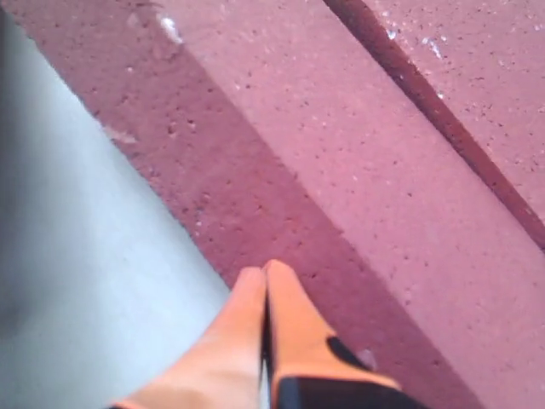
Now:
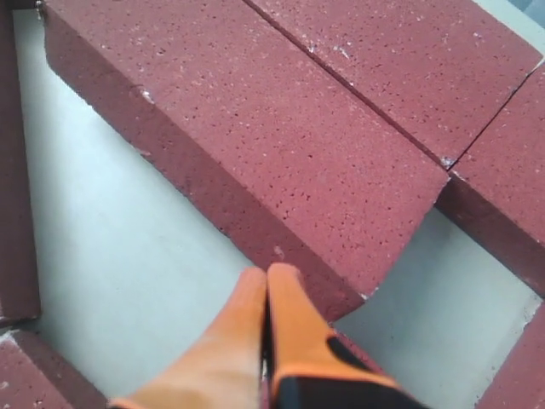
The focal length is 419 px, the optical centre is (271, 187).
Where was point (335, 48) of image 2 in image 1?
[425, 40]
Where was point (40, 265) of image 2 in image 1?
out of view
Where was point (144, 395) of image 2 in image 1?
on the gripper
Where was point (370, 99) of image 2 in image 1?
[464, 123]
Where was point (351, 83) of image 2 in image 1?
[440, 96]
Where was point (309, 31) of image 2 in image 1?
[393, 8]
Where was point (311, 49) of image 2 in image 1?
[391, 35]
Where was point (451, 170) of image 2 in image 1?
out of view
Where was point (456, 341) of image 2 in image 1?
out of view
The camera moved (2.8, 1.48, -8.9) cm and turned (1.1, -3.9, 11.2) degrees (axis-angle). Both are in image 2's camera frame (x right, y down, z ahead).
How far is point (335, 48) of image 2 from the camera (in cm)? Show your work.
Match in image 1: (425, 40)
Lens distortion: small
Corrected for the turn = (425, 40) rotated by (-1.1, 3.9, -11.2) degrees = (425, 15)
Parallax in x = 425 - 335 = 90 px
Pixels from centre = 425 - 271 = 154 px
Depth = (focal length * move right - pixels from centre * move ahead) / parallax = (419 * 2.8 - 154 * (-8.9)) / 90 = (1173.2 - (-1370.6)) / 90 = 2543.8 / 90 = 28.3 cm
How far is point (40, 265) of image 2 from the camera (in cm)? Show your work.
Match in image 1: out of view, so can't triangulate
Depth ~ 27.8 cm
